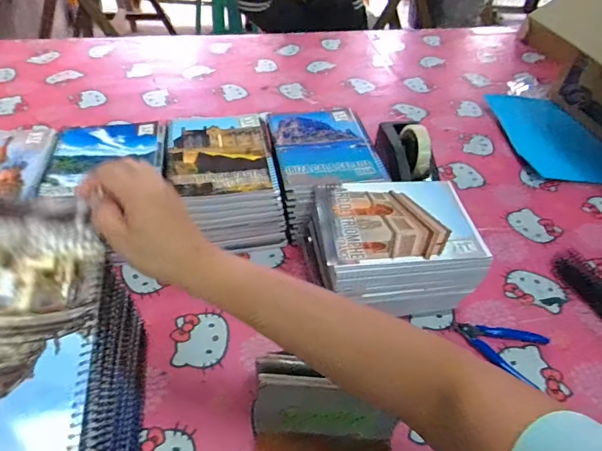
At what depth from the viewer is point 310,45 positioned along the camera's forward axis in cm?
122.5

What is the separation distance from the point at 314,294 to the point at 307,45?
103.7cm

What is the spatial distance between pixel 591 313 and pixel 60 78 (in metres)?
1.17

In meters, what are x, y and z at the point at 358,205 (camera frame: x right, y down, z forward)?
(0.078, -0.028, 0.588)

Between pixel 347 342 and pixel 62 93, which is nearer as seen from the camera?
pixel 347 342

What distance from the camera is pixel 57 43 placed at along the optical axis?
1.16 m

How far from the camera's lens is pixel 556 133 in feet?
3.38

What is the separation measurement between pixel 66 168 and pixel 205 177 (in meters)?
0.20

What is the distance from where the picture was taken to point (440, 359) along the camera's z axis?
318 millimetres

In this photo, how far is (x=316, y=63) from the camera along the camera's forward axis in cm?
113.0

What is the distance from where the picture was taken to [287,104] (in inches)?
39.93

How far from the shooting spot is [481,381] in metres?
0.31

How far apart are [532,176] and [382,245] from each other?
47.8 centimetres

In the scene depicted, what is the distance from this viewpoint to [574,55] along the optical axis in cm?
96.4

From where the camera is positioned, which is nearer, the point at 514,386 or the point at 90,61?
the point at 514,386

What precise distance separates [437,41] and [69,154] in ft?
3.65

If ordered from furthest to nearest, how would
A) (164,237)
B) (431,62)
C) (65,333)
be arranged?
1. (431,62)
2. (164,237)
3. (65,333)

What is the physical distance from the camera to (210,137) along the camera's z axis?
681 mm

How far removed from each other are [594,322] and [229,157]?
0.58m

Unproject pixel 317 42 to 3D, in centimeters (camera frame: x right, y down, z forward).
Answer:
(4.7, -52.0, 123.2)

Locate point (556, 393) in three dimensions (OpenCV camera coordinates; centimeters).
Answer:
(31.9, 21.0, 54.4)

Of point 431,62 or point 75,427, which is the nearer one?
point 75,427

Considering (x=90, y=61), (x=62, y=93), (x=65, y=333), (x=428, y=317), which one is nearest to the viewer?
(x=65, y=333)
